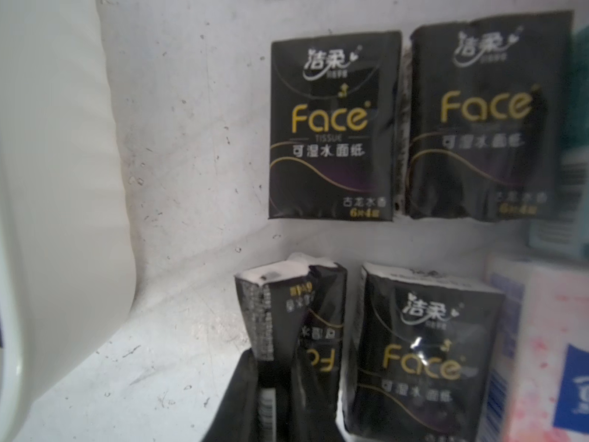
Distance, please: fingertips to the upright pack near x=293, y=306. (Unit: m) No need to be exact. Roughly 0.03 m.
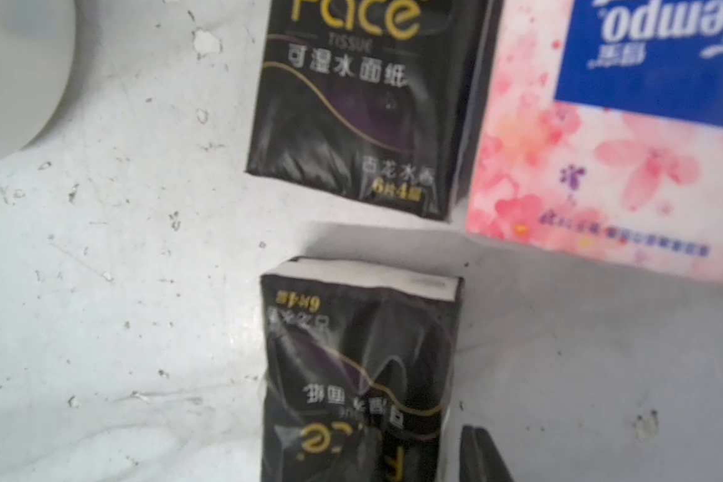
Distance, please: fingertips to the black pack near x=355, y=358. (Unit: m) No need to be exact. Roughly 0.03 m.
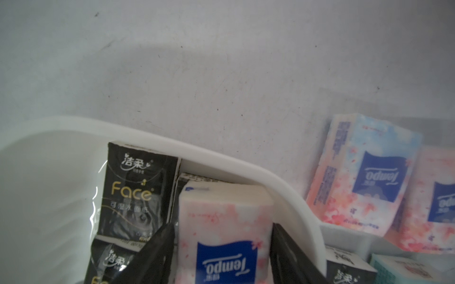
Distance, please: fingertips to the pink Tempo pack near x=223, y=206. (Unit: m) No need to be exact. Roughly 0.03 m.
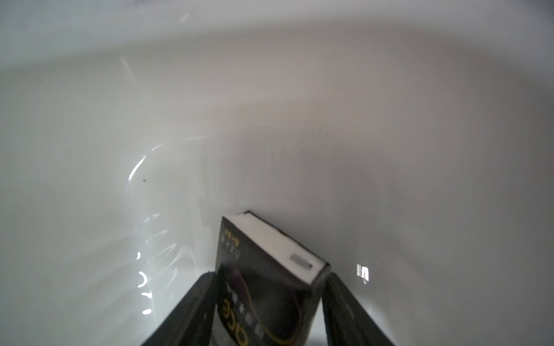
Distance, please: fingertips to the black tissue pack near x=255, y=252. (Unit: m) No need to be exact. Roughly 0.03 m.
